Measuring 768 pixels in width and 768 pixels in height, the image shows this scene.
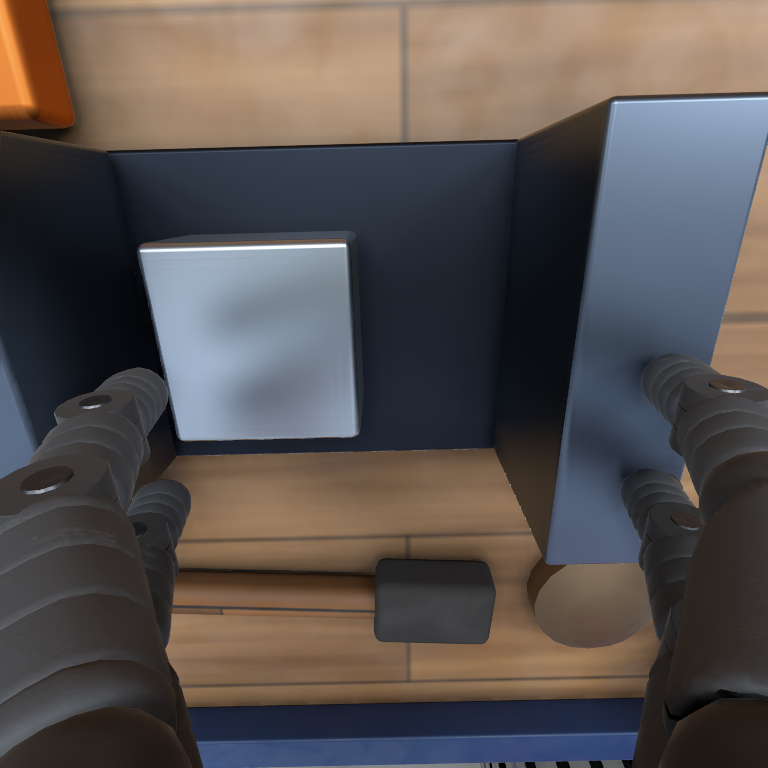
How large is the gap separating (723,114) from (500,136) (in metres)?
0.104

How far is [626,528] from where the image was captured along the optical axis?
151 mm

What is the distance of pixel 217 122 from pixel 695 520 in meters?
0.223

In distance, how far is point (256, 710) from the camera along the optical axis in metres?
0.328

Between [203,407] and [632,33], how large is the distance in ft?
0.739

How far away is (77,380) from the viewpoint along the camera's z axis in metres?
0.157

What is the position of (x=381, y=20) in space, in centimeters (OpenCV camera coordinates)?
(-0.1, -14.4, 18.1)

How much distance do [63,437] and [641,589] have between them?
29.3cm

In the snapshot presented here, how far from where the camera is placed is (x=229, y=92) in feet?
0.622

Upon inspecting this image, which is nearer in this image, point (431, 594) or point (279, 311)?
point (279, 311)

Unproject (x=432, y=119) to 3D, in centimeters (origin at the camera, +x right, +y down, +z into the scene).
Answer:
(2.1, -11.3, 19.4)

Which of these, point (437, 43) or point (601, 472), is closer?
point (601, 472)

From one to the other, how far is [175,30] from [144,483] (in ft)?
0.612

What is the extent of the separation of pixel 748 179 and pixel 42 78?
0.235m

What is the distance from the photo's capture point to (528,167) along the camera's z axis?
0.539 feet

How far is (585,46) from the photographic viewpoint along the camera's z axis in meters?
0.184

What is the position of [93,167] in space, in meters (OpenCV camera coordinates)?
(-0.108, -0.080, 0.169)

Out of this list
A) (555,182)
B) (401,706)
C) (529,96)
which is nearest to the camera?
(555,182)

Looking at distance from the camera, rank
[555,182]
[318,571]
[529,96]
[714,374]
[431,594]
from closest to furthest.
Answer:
[714,374]
[555,182]
[529,96]
[431,594]
[318,571]

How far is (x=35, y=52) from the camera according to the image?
168 mm

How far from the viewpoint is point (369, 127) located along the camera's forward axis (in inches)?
7.66

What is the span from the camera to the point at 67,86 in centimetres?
18.6

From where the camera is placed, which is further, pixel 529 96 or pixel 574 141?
pixel 529 96
